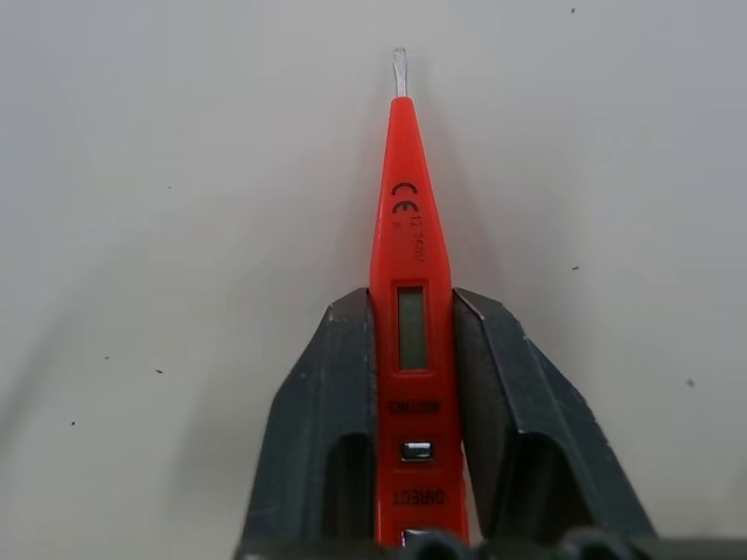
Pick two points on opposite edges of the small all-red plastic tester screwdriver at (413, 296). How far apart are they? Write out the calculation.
Physical size: about 1.6 cm
Endpoints: (370, 298), (451, 296)
Apparent size = sqrt((451 - 370)^2 + (298 - 296)^2) = 81 px
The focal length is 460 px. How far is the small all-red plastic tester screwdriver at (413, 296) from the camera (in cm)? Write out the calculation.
Distance = focal length * physical size / apparent size = 460 * 1.6 / 81 = 9.1 cm
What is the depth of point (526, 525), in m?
0.065
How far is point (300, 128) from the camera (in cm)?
11.4
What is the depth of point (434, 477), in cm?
8.2
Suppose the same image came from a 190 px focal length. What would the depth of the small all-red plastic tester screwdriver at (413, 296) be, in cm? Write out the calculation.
Distance = focal length * physical size / apparent size = 190 * 1.6 / 81 = 3.8 cm
